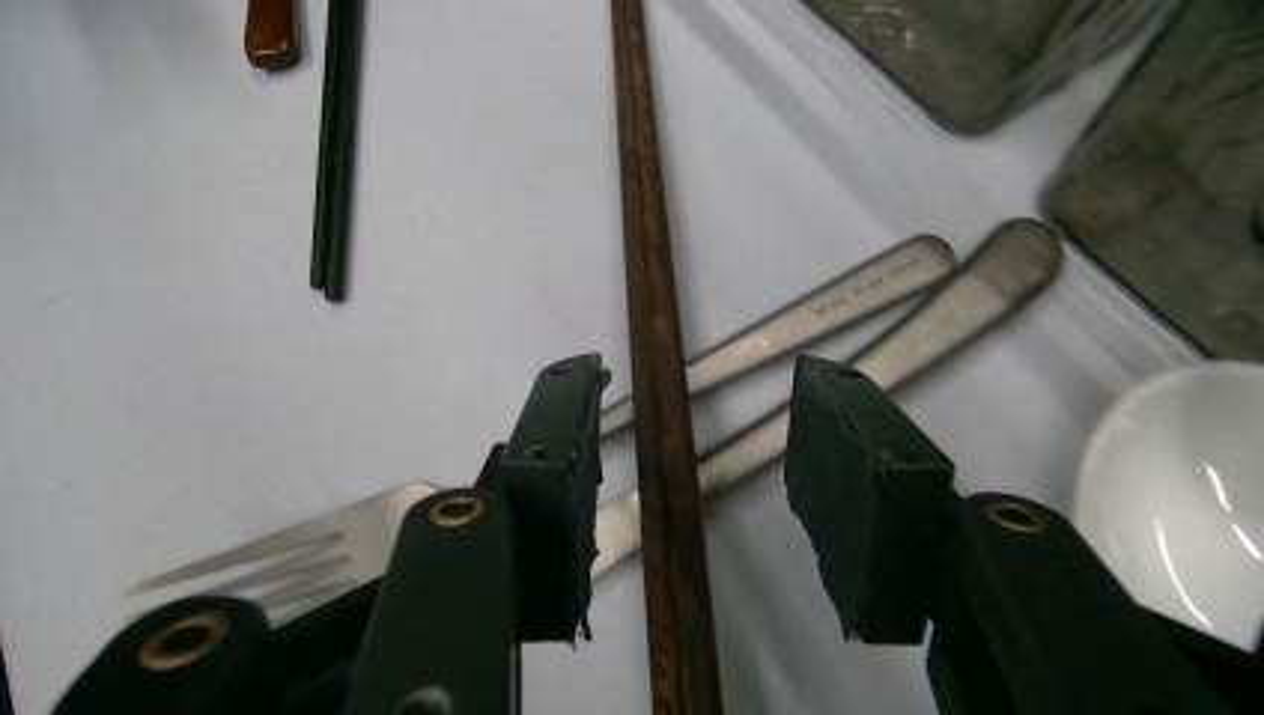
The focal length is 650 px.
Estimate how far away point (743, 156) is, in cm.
17.4
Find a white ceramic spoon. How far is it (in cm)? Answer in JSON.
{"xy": [1179, 493], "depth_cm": 12.3}
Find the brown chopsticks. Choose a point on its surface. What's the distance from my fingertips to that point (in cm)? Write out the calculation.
Where the fingertips would meet: at (682, 395), depth ≈ 11.2 cm
Brown chopsticks: at (657, 326), depth ≈ 15.1 cm
Ahead = object depth - fingertip depth = 15.1 - 11.2 = 3.9 cm
Right of the fingertips ≈ -0.3 cm
Down from the fingertips ≈ -1.4 cm
Total distance = sqrt(ahead^2 + right^2 + down^2) = sqrt(3.9^2 + (-0.3)^2 + (-1.4)^2) = 4.2 cm
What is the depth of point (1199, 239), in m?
0.126
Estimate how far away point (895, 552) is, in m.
0.071
